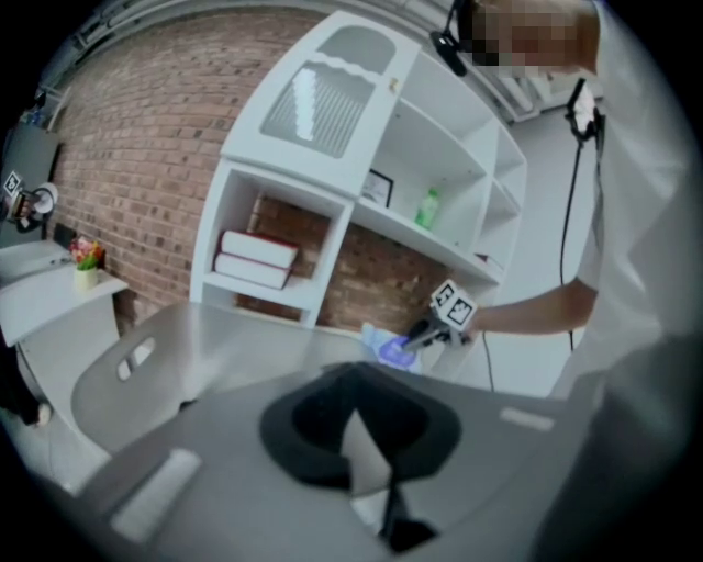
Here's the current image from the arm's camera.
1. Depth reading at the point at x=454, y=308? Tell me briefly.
Approximately 12.2 in.
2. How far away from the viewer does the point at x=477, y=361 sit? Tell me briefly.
29.2 in.
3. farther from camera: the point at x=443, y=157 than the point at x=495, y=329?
Yep.
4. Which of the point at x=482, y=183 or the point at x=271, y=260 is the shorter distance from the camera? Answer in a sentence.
It looks like the point at x=271, y=260 is nearer.
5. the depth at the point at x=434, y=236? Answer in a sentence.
It's about 16.1 in away.
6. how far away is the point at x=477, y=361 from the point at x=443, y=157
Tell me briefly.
Estimated: 39.4 in.
